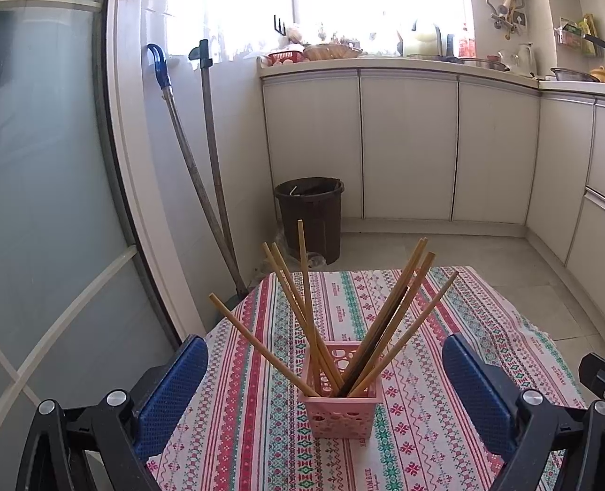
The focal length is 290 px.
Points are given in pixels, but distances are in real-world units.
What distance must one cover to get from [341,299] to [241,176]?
0.66 meters

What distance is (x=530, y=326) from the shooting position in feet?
1.27

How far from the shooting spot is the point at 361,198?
123.4 cm

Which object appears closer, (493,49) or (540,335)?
(540,335)

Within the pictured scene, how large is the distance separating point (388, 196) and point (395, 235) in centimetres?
18.8

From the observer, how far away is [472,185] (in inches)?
42.69

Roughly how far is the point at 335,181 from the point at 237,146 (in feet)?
1.34

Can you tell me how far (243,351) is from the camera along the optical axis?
16.96 inches

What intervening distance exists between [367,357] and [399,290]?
77 mm

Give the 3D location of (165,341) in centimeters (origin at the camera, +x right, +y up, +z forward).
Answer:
(-23.6, -16.0, 43.6)

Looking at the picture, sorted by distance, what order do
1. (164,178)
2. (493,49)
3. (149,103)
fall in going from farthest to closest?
(493,49), (164,178), (149,103)

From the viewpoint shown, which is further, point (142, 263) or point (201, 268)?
point (201, 268)

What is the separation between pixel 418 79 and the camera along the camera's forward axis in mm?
939

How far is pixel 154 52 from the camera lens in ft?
1.47

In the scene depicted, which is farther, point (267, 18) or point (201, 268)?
point (267, 18)

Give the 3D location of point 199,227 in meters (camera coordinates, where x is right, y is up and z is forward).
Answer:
(-0.266, 0.048, 0.711)

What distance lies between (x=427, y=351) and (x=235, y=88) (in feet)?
3.15

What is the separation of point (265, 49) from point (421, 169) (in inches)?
34.84

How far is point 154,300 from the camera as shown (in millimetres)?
411

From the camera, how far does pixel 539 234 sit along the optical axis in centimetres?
96.3

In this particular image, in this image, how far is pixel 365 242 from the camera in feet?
4.09

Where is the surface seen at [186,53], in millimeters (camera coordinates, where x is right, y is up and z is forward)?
(-307, 490, 576)

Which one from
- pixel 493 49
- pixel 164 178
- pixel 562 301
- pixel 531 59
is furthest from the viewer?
pixel 493 49
